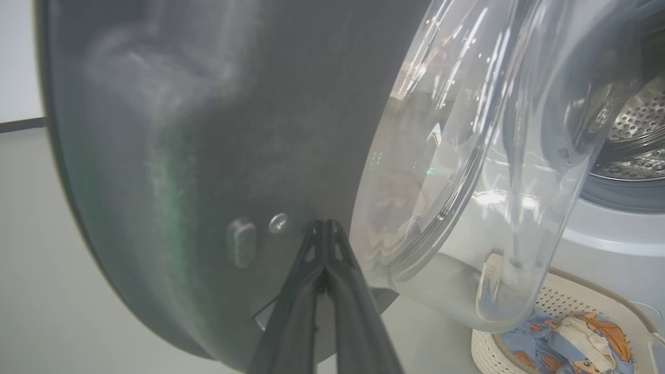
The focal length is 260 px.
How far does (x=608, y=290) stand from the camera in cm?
45.7

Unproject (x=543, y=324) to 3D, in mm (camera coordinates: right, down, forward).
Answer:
(424, 290, 491)

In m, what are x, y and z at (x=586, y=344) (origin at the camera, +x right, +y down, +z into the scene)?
(0.445, 0.287, 0.414)

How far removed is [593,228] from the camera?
0.429 metres

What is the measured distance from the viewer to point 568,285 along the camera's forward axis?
1.583 feet

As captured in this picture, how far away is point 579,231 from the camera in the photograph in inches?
17.43

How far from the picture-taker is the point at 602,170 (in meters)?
0.388

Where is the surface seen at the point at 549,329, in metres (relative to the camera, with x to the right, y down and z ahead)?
(0.423, 0.289, 0.472)

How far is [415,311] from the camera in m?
0.546

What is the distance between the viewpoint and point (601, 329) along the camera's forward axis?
427 millimetres

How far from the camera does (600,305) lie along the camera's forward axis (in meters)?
0.462

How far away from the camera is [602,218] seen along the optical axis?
0.411 meters
